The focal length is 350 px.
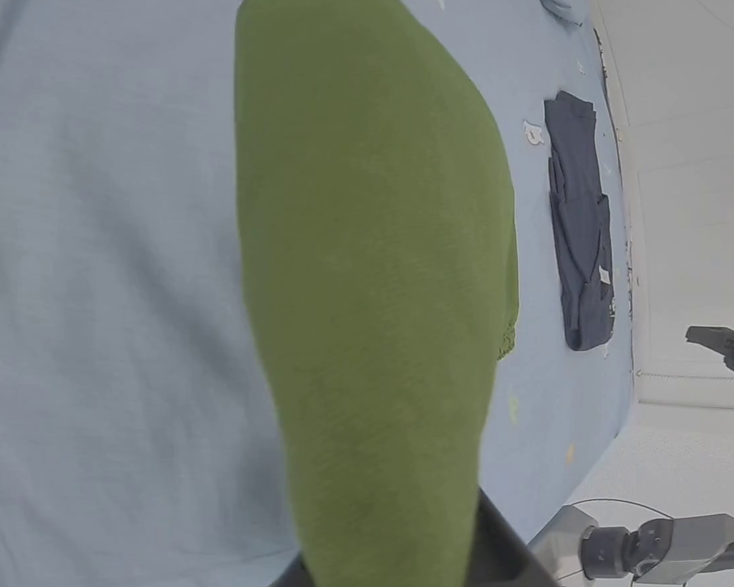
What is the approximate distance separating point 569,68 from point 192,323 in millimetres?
766

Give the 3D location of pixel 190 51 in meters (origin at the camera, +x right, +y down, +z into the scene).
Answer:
(-0.105, -0.135, 0.162)

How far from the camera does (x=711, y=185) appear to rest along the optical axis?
0.552 metres

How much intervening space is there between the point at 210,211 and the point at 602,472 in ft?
2.640

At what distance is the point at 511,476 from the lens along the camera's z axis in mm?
350

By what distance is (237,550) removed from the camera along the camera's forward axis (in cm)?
17.4

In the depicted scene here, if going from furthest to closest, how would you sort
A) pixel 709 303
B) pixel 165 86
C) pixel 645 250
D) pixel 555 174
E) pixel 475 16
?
pixel 645 250, pixel 709 303, pixel 555 174, pixel 475 16, pixel 165 86

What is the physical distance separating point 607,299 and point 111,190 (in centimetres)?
66.2

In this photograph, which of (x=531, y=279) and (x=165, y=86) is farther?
(x=531, y=279)

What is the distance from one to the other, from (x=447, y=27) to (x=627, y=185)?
2.431ft

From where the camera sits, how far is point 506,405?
1.127ft

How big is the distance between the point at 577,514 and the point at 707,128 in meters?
0.919

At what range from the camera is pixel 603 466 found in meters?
0.572

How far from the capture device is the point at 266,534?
0.186 meters

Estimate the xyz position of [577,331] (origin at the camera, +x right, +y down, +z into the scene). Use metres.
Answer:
(0.303, 0.058, 0.445)

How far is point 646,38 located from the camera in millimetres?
621

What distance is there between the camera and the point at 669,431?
0.624m

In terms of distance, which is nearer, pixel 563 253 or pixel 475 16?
pixel 475 16

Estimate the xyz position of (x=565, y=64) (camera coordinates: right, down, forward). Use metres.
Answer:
(0.378, -0.449, 0.522)

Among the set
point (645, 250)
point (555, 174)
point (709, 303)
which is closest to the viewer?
point (555, 174)

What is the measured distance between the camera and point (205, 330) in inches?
6.86

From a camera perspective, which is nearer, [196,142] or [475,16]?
[196,142]

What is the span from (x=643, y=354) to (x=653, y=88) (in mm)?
719
